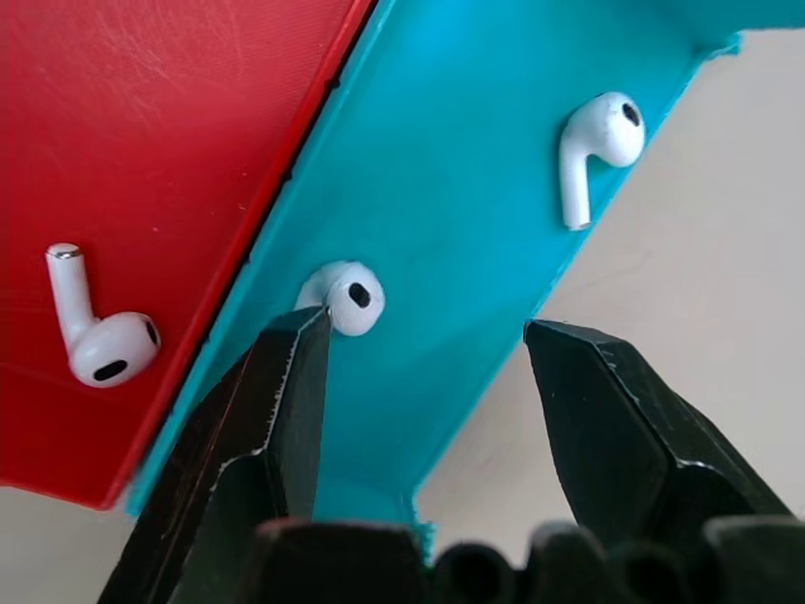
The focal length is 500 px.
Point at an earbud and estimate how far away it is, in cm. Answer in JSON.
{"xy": [110, 349], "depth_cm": 10.2}
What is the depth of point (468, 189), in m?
0.116
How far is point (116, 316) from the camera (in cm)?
10.5
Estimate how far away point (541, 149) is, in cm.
11.6
